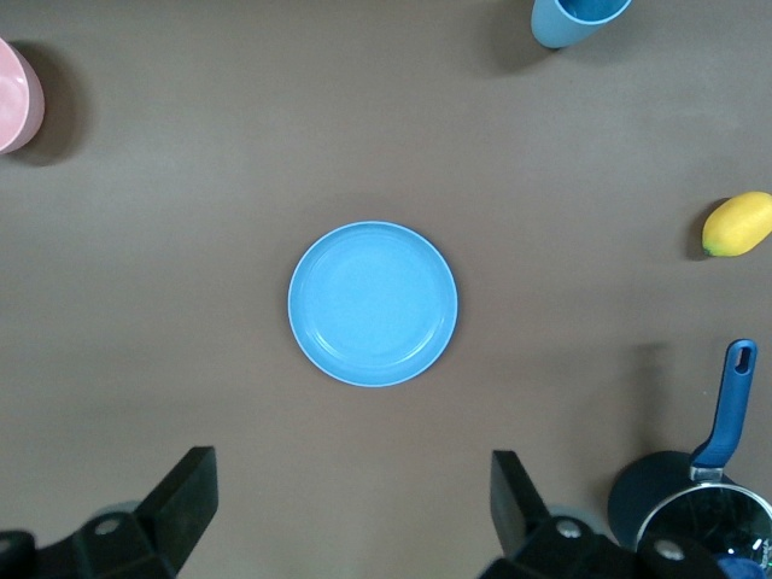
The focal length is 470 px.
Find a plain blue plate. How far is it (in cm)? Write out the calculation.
Location: (373, 303)
Edges: (287, 303), (457, 303)
Size in pixels = 457 - 287 = 170 px
Physical size: about 19.9 cm
Distance from the camera = focal length * physical size / size in pixels = 470 * 19.9 / 170 = 55.0 cm
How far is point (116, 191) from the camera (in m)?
0.545
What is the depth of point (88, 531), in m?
0.103
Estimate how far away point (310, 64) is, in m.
0.521
